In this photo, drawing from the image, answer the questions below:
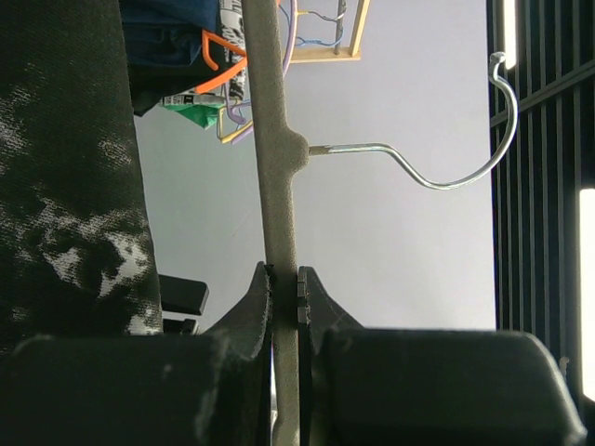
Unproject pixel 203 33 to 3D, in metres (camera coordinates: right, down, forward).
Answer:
(-0.109, -0.219, 0.414)

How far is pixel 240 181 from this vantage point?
863 millimetres

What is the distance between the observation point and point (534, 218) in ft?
8.123

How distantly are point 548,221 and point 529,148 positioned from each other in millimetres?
544

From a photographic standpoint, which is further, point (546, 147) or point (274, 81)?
point (546, 147)

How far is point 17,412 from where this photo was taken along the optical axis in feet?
0.097

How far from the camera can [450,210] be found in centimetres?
85.6

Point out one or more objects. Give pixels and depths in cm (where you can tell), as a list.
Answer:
- bar (277,187): 12.4 cm
- trousers (65,204)
- metal hook (446,186)

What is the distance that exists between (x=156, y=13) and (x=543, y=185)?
267.6 cm

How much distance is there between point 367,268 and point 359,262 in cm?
2.4

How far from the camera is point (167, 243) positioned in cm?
87.3

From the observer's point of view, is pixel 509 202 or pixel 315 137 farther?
pixel 509 202

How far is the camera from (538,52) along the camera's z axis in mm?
2209

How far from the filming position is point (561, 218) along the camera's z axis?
2.211 meters

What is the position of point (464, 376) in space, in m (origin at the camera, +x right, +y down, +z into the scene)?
(0.015, 0.013, 0.032)

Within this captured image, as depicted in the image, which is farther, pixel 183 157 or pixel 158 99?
pixel 183 157

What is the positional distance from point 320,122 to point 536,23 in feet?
7.038

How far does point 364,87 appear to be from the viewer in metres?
0.851
